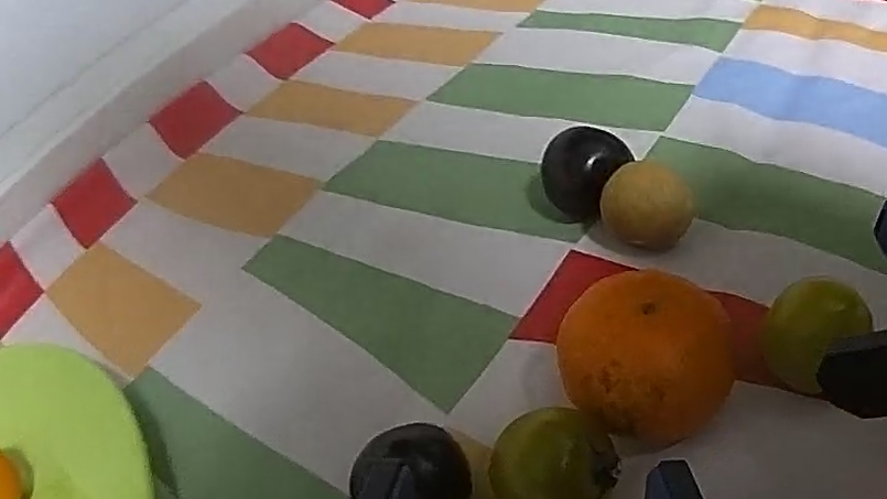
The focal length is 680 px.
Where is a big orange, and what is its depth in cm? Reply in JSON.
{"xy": [644, 355], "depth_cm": 14.0}
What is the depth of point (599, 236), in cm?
21.4
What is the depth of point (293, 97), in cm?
33.3
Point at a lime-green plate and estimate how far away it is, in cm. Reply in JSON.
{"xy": [95, 438], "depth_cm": 17.2}
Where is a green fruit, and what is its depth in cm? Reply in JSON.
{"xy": [551, 472], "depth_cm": 13.6}
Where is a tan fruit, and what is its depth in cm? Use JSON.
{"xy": [647, 206], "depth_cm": 19.2}
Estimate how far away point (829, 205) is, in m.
0.205
